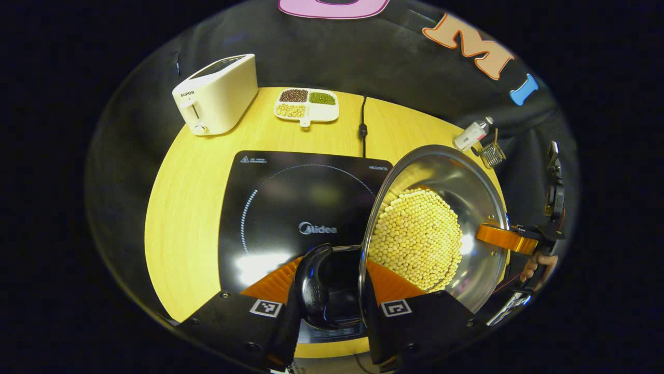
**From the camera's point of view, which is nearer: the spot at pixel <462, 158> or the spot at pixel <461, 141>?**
spot at pixel <462, 158>

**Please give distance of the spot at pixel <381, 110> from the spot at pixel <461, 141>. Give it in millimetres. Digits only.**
241

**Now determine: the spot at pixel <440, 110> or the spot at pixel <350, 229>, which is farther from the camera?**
spot at pixel <440, 110>

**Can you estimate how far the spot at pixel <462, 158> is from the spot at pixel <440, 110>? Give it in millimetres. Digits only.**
424

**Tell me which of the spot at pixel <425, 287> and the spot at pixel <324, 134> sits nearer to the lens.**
spot at pixel <425, 287>

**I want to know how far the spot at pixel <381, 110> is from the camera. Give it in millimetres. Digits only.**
320

